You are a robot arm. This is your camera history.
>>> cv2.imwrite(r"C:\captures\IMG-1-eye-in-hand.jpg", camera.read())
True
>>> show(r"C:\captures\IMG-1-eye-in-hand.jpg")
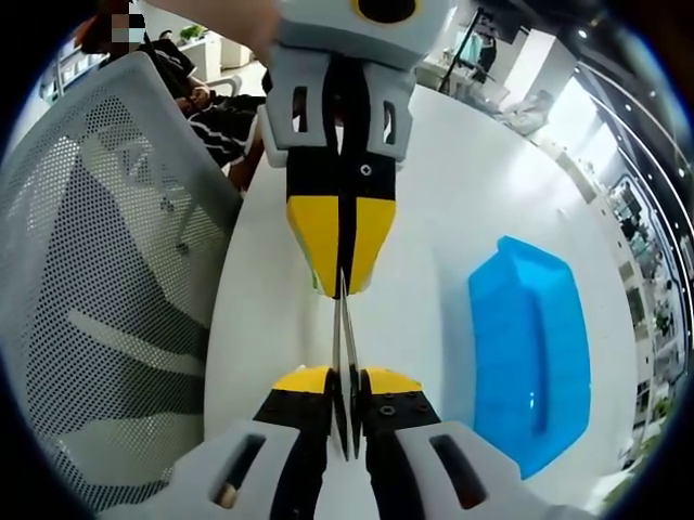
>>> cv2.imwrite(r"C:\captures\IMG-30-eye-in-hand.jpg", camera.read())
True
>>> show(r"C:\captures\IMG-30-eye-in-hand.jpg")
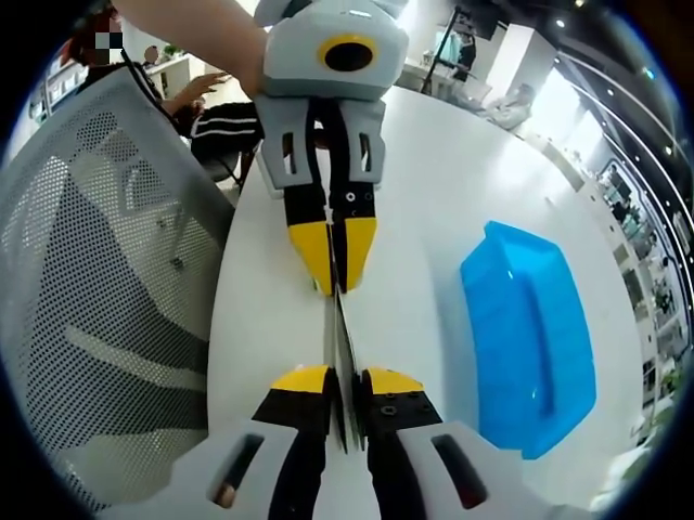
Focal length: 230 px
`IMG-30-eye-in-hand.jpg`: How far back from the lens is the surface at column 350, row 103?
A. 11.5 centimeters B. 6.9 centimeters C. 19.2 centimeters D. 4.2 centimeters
A.
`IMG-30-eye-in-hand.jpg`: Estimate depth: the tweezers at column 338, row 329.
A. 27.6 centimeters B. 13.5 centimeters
B.
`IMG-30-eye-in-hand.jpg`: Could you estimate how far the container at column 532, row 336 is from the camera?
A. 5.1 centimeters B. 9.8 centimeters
B.
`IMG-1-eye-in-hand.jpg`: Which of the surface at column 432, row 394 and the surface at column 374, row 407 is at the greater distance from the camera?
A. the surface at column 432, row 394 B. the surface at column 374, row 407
A.
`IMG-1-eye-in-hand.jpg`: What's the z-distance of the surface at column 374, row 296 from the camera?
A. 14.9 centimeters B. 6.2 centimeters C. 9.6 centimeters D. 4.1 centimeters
A.
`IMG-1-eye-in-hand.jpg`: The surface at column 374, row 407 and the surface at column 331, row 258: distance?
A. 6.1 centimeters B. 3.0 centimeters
A.
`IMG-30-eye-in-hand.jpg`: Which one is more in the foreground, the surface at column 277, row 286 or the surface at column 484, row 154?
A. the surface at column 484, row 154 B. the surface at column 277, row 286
B.
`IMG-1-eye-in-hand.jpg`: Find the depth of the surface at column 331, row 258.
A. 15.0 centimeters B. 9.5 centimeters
B.
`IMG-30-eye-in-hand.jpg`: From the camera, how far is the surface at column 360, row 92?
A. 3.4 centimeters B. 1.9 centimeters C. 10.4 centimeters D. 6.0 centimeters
C.
